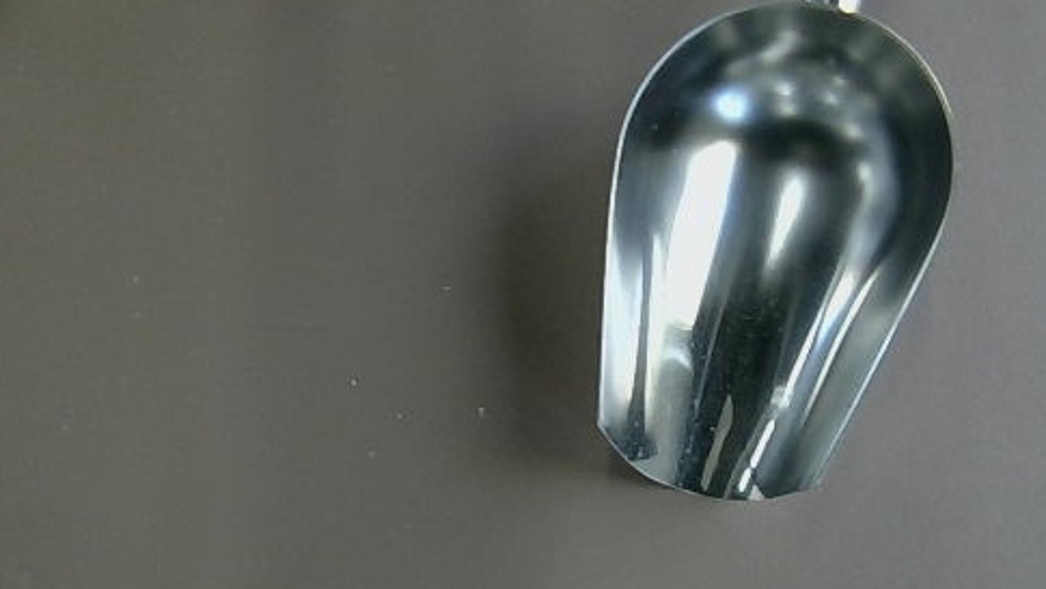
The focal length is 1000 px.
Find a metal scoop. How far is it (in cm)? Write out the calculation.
Location: (783, 169)
Opposite edges: (615, 170), (942, 211)
Span in pixels = sqrt((942 - 615)**2 + (211 - 170)**2) = 330 px
Physical span ~ 10.2 cm
Distance = focal length * physical span / span in pixels = 1000 * 10.2 / 330 = 30.9 cm
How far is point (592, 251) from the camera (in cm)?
32.9
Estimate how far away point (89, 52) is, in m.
0.341
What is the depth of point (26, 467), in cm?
33.4
